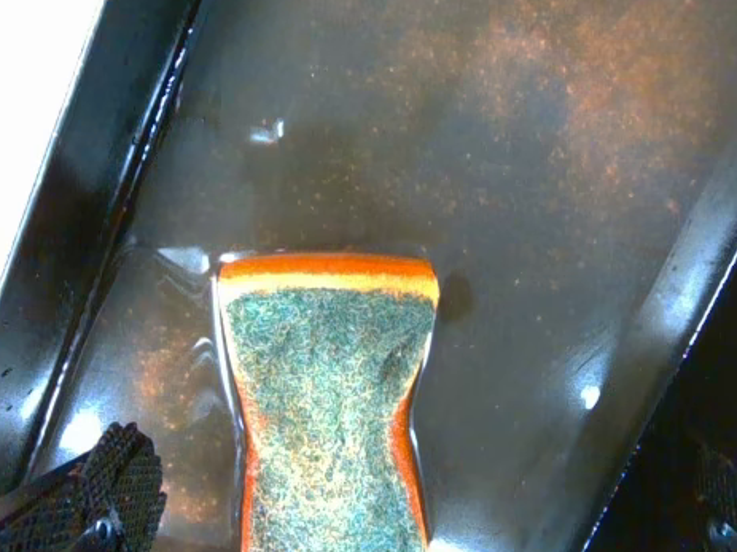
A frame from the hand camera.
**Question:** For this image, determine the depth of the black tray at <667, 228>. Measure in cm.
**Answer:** 15.6 centimetres.

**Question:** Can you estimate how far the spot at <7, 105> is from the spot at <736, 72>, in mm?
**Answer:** 203 millimetres.

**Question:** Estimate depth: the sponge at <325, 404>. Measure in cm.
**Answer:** 13.1 centimetres.

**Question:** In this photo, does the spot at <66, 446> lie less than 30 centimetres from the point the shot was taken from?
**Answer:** Yes.

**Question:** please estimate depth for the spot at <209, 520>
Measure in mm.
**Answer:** 158 millimetres.

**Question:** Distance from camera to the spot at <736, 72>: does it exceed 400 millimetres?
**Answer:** No.

